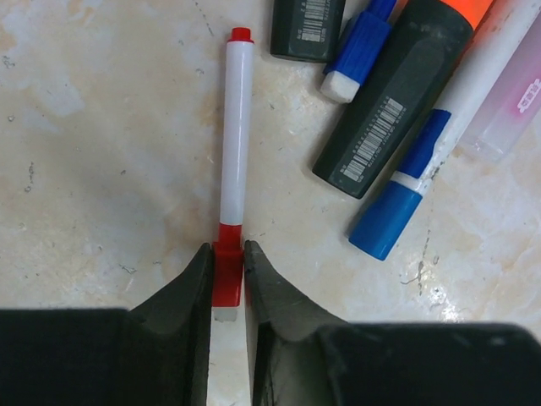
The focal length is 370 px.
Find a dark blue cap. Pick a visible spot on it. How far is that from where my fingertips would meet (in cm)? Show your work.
Where the fingertips would meet: pixel (230, 250), depth: about 14.9 cm
Dark blue cap: pixel (380, 226), depth: about 14.8 cm
Forward = object depth - fingertip depth = 14.8 - 14.9 = -0.1 cm
Right of the fingertips: about 6.1 cm
Down from the fingertips: about -1.0 cm
Straight-line distance = sqrt(forward^2 + right^2 + down^2) = sqrt((-0.1)^2 + 6.1^2 + (-1.0)^2) = 6.2 cm
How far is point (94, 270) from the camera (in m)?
0.149
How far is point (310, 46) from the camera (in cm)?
12.7
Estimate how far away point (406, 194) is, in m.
0.144
